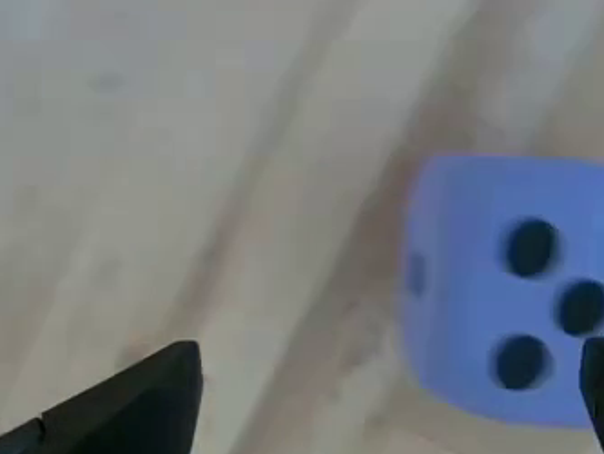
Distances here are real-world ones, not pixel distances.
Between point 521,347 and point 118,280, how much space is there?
157 millimetres

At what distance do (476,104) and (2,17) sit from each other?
0.180 m

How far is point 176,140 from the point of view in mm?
231

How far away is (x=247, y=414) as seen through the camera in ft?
0.813

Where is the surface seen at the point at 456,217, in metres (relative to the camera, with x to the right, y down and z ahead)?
(0.043, -0.003, 0.162)

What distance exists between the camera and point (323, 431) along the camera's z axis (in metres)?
0.249

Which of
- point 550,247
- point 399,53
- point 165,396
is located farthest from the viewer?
point 399,53

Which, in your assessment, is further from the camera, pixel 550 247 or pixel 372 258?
pixel 372 258

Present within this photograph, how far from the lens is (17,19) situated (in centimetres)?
22.6

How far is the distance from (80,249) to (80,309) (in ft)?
0.081

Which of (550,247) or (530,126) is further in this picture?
(530,126)

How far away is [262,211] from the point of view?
0.235 metres

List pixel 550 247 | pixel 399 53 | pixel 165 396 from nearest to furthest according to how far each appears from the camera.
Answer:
pixel 165 396 → pixel 550 247 → pixel 399 53

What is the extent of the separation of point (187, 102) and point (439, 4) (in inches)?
4.04

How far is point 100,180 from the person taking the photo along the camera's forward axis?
23.4 centimetres

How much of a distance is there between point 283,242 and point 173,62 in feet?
0.262

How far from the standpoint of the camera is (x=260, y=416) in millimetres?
248

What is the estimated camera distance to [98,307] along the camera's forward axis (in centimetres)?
24.1

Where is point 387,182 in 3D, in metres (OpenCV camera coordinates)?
(0.034, -0.017, 0.233)

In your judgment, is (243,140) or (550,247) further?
(243,140)

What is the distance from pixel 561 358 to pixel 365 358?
0.321 feet

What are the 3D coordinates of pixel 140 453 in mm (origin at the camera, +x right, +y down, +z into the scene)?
(-22, 31, 81)

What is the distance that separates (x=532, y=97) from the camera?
22.8 cm
